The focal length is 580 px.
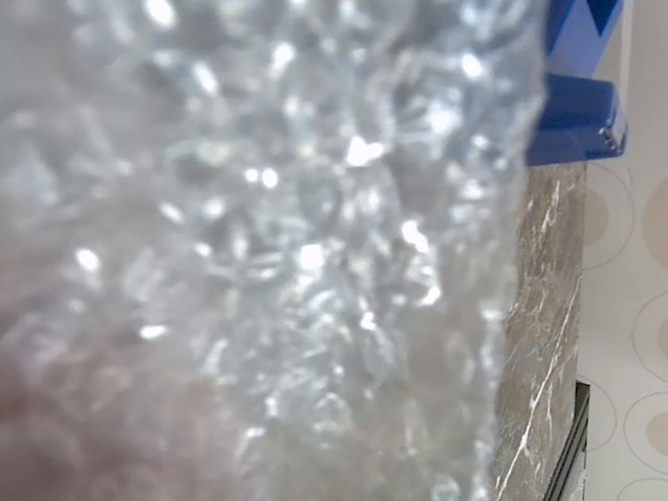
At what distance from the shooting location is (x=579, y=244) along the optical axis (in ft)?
1.615

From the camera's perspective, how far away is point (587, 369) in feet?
2.014

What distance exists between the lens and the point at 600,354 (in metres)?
0.599

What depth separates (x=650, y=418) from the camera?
595mm

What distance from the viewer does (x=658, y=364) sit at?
0.569 meters

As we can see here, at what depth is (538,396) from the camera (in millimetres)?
430

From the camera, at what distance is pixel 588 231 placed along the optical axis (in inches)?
22.10
